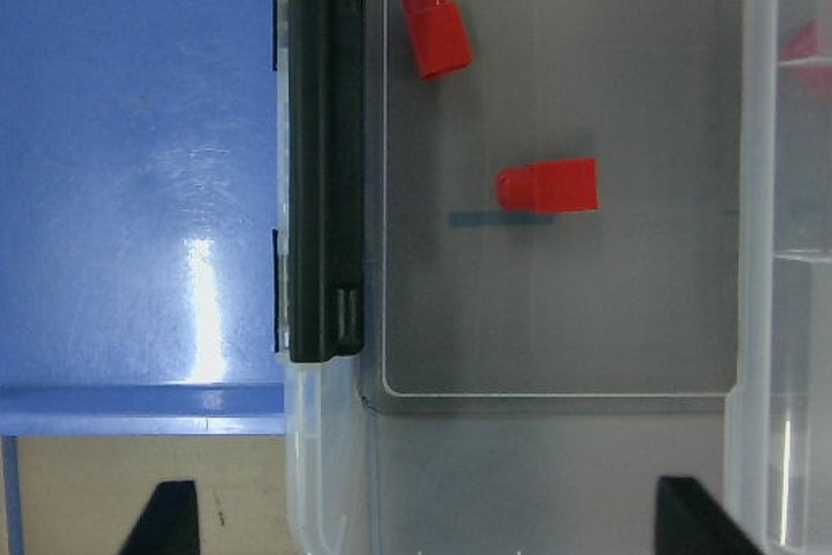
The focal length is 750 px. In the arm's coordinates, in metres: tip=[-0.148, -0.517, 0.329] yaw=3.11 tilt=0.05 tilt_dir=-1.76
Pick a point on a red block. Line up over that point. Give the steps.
Red block: at (550, 186)
Spot straight below the gripper: (389, 277)
Error right in the image: about 0.096 m
Error up in the image: about 0.059 m
Image right, in the arm's axes = (cos(yaw), sin(yaw)) = (cos(3.11), sin(3.11)) = (-1.000, 0.032)
Image up, in the arm's axes = (-sin(yaw), cos(yaw)) = (-0.032, -1.000)
Move = error right * image right + error up * image up = 0.096 * (-1.000, 0.032) + 0.059 * (-0.032, -1.000) = (-0.098, -0.056) m
New position = tip + move = (-0.148, -0.517) + (-0.098, -0.056) = (-0.246, -0.573) m
Distance to move = sqrt((-0.098)^2 + (-0.056)^2) = 0.113 m
Lined up before the move (within 0.02 m)? 0.113 >= 0.02, so no
